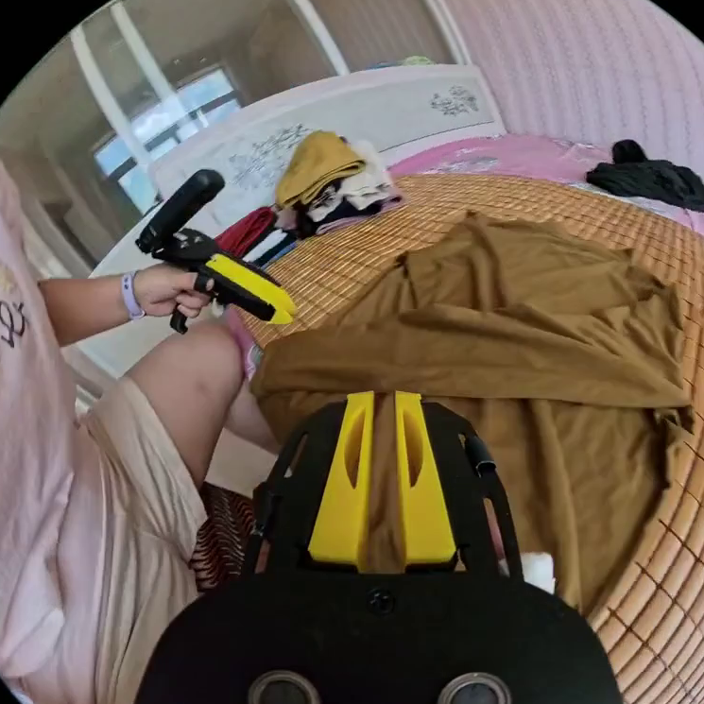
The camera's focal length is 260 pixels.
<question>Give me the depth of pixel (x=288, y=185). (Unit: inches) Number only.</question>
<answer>22.9</answer>
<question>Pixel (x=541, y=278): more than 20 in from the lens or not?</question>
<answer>No.</answer>
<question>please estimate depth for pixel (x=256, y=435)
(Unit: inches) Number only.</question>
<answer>18.7</answer>
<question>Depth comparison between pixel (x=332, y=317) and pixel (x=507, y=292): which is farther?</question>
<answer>pixel (x=332, y=317)</answer>
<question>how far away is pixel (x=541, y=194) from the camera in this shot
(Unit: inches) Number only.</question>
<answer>17.0</answer>
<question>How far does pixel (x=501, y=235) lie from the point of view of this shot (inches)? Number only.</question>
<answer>14.0</answer>
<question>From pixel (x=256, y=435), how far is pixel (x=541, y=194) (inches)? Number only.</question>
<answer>30.7</answer>
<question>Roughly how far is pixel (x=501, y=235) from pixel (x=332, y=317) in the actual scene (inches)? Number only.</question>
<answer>11.5</answer>
